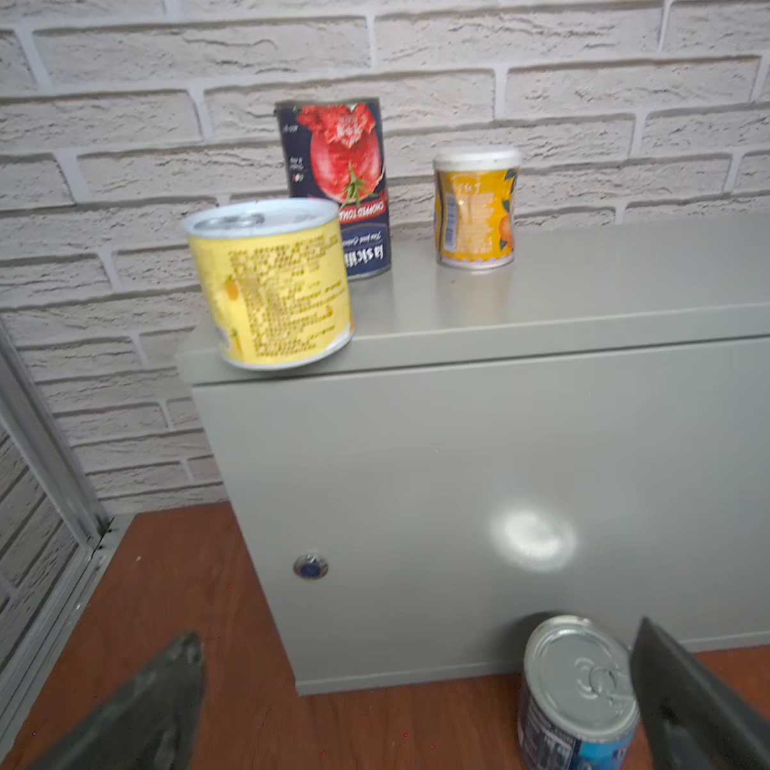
Input: What is the depth gap between the gripper fingertips and the small round lock near (311, 566), along the approach direction only, in centimetres?
Output: 18.5
Input: need to line up on the Progresso can near (573, 695), how much each way
(Unit: centimetres) Use signs: + is right and up.
Output: 11.5, -23.3
Input: Is the tool tip left of the small round lock near (311, 566)? Answer yes or no.
Output: no
